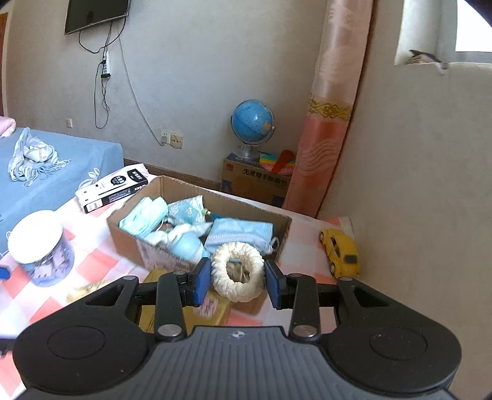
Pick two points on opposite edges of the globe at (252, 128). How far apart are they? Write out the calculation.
Actual size ≈ 19.4 cm
Opposite edges: (233, 131), (274, 126)
Size in pixels = √((274 − 233)² + (131 − 126)²) = 41 px
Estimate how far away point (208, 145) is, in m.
1.310
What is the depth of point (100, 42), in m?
1.053
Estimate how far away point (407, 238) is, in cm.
22.9
